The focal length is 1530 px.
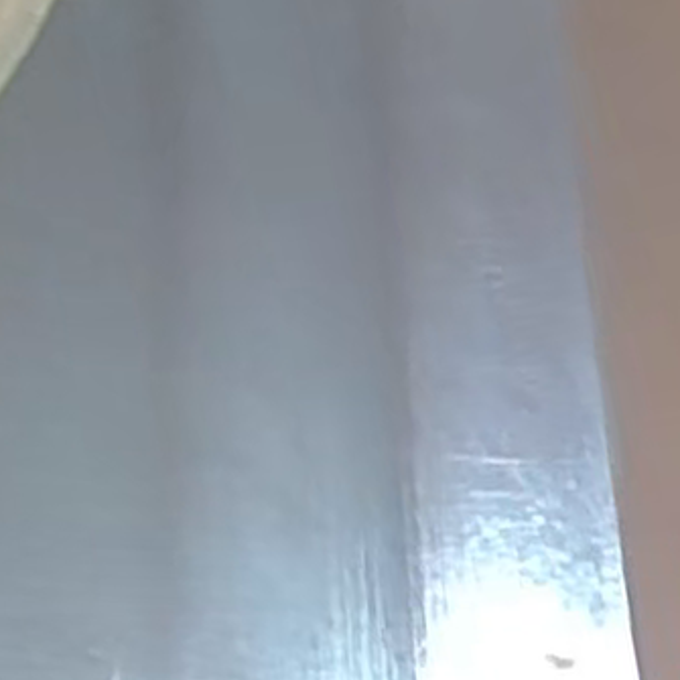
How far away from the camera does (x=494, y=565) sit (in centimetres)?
63.6

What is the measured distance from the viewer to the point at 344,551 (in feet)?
2.043

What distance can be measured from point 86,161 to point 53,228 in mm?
38

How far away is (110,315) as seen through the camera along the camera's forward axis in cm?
65.9

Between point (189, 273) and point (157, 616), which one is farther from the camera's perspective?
point (189, 273)

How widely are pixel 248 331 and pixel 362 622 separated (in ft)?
0.447

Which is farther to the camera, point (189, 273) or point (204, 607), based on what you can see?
point (189, 273)

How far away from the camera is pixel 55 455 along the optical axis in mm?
625

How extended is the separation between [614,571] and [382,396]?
121mm

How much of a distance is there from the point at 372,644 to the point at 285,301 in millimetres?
160

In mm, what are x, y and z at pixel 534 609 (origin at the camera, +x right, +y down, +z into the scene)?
(80, 111, 630)

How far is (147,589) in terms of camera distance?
60.0 centimetres

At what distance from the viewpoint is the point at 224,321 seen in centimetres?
65.9

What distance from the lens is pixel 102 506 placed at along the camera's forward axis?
0.617 m

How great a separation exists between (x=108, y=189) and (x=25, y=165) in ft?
0.129

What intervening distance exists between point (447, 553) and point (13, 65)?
30.1 cm

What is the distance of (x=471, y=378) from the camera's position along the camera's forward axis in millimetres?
673

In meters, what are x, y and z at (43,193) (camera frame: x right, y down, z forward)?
(-0.133, -0.066, 0.686)

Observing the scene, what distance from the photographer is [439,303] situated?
692mm

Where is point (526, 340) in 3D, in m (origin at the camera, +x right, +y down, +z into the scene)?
(0.083, 0.001, 0.696)
